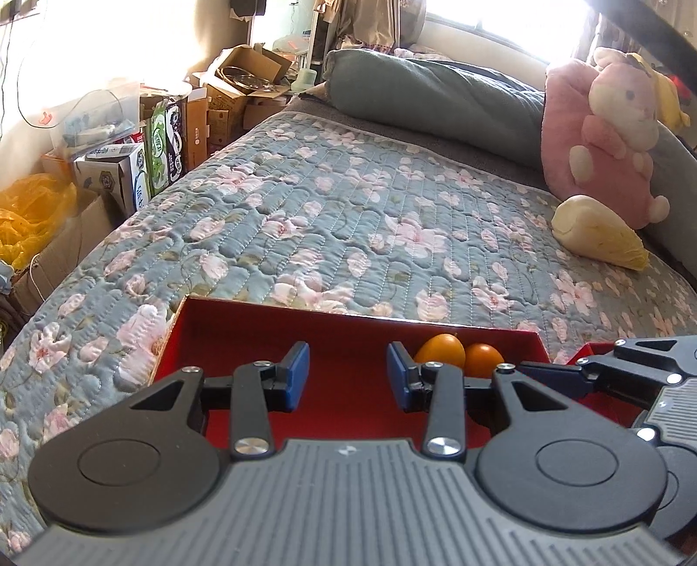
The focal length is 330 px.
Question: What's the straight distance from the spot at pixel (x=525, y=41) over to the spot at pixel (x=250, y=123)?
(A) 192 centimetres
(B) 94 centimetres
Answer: A

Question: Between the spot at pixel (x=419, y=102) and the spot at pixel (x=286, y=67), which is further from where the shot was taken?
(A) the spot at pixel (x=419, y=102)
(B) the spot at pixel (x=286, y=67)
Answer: B

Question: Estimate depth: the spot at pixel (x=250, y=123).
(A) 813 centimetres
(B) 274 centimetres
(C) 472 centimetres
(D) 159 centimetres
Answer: D

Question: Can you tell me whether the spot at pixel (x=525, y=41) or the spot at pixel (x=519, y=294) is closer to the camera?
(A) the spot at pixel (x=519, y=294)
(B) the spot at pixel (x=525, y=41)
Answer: A

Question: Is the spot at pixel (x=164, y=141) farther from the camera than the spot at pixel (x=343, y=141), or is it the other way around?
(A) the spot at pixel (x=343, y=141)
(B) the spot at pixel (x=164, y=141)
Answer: B

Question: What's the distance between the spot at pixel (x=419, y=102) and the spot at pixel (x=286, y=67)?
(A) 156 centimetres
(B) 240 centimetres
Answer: A

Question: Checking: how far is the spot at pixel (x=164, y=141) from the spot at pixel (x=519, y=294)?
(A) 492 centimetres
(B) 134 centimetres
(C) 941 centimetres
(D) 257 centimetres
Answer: B

